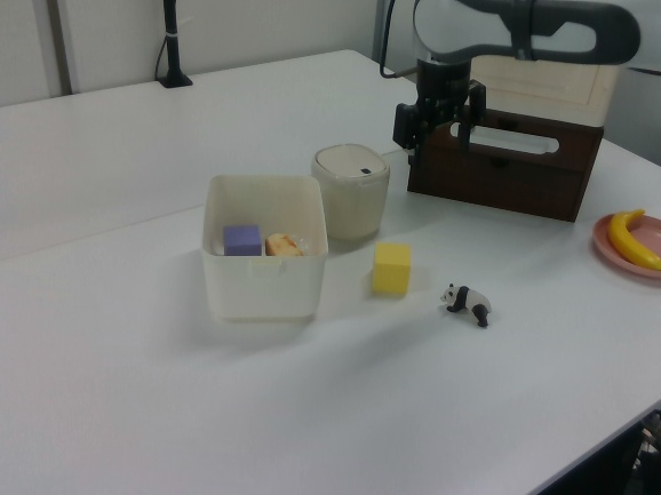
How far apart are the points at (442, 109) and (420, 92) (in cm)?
3.9
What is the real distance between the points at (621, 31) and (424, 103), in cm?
35.3
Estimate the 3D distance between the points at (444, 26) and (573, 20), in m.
0.142
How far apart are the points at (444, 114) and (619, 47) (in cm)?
34.8
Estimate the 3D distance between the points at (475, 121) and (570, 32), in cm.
36.7
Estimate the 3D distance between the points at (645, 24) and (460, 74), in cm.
31.5
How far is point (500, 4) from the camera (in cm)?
70.4
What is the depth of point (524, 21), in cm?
69.3
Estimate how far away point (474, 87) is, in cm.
100.2
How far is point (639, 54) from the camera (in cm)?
65.5
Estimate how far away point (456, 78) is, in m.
0.927
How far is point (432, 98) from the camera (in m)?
0.958
